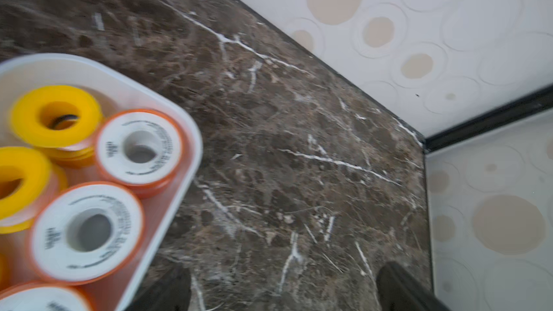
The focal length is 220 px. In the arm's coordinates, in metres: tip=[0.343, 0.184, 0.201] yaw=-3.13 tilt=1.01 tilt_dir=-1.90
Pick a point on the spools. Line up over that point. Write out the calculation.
Spools: pixel (56, 226)
Spot straight below the gripper: (207, 269)
Gap right in the picture ≈ -0.124 m
Gap up in the picture ≈ 0.027 m
Picture right, in the arm's axes = (cos(yaw), sin(yaw)) = (cos(-3.13), sin(-3.13)) = (-1.000, -0.012)
Picture up, in the arm's axes = (-sin(yaw), cos(yaw)) = (0.012, -1.000)
Move = gap right · picture right + gap up · picture up = -0.124 · (-1.000, -0.012) + 0.027 · (0.012, -1.000) = (0.124, -0.026) m
Goal = tip + move = (0.343, 0.184) + (0.124, -0.026) = (0.467, 0.158) m
Length of the move = √(0.124² + (-0.026)²) = 0.127 m
Lined up to begin with (within 0.02 m)? 0.127 ≥ 0.02, so no
